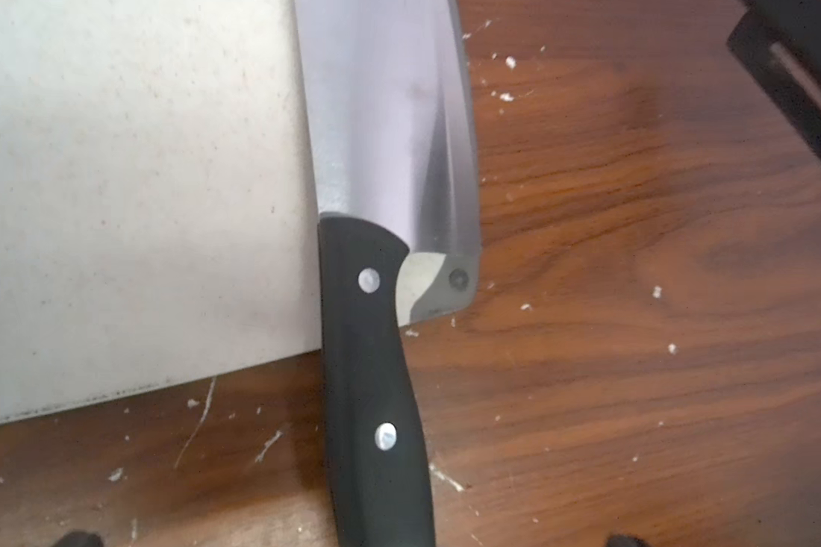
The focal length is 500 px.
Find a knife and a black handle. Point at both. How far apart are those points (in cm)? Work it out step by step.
Knife: pixel (377, 19), depth ≈ 19.5 cm
Black handle: pixel (377, 460), depth ≈ 15.8 cm
Difference in the image plane ≈ 14.5 cm
Depth difference = 19.5 - 15.8 = 3.7 cm
Distance = sqrt(difference in the image plane^2 + depth difference^2) = sqrt(14.5^2 + 3.7^2) = 15.0 cm
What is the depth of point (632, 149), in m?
0.229
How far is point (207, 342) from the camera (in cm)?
16.9
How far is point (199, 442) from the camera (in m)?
0.168
